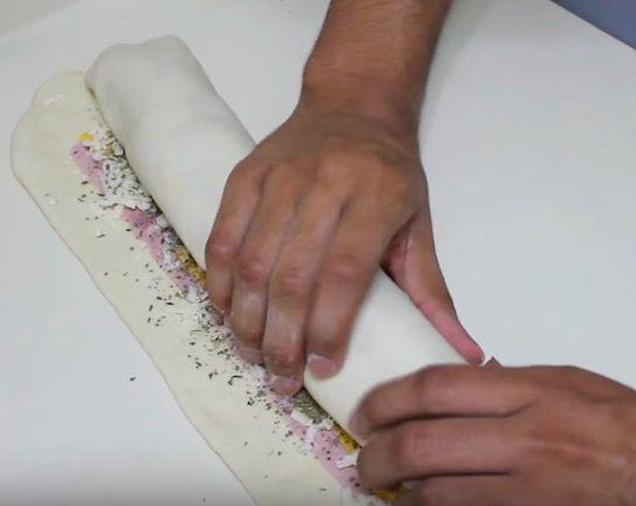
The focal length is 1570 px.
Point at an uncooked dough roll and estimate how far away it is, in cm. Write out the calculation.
Position in the image: (194, 186)
Endpoints: (105, 52), (398, 373)
Span in pixels = sqrt((398 - 105)^2 + (373 - 52)^2) = 435 px
Physical span ≈ 23.0 cm
Depth = focal length * physical span / span in pixels = 1570 * 23.0 / 435 = 83.0 cm
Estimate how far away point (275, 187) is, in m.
0.764
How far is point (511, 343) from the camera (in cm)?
80.3
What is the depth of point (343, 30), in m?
0.866
